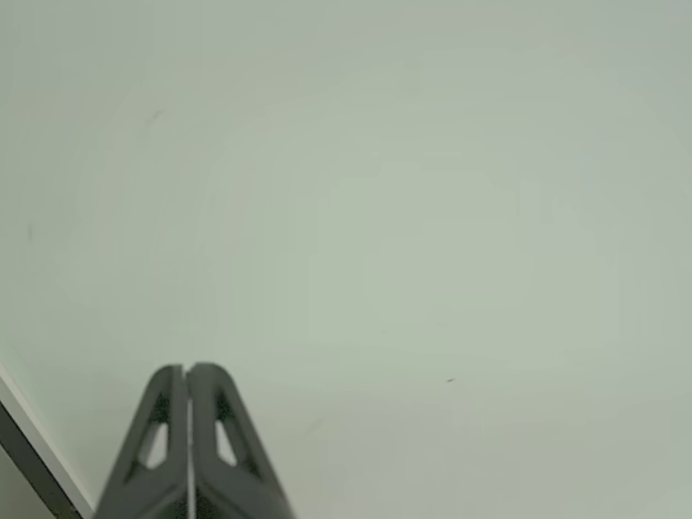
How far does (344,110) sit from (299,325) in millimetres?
250

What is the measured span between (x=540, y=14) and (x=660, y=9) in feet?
0.333

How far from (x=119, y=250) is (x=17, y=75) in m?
0.207

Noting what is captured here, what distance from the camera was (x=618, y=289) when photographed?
78.2 centimetres

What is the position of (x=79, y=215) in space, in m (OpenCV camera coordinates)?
(-0.282, -0.052, 0.644)

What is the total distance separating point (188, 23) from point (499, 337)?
490mm

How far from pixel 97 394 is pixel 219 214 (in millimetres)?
302

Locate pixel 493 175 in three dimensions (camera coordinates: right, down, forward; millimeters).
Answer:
(139, -81, 695)

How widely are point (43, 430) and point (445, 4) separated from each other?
687mm

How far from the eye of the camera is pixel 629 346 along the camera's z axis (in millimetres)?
824

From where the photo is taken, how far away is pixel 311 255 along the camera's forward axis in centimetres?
71.0

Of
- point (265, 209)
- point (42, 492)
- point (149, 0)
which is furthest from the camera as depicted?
point (42, 492)

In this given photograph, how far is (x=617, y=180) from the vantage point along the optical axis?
28.25 inches

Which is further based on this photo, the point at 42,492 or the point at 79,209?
the point at 42,492

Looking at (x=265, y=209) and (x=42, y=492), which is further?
(x=42, y=492)

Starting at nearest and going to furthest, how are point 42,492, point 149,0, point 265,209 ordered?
point 149,0
point 265,209
point 42,492

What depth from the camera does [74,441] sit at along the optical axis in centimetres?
80.0

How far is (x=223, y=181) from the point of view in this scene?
652mm

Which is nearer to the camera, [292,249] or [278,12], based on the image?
[278,12]

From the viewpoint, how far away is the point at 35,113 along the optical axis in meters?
0.586

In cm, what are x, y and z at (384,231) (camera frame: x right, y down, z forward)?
(3.7, -2.9, 70.9)

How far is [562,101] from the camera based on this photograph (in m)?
0.670

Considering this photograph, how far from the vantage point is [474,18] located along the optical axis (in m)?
0.620
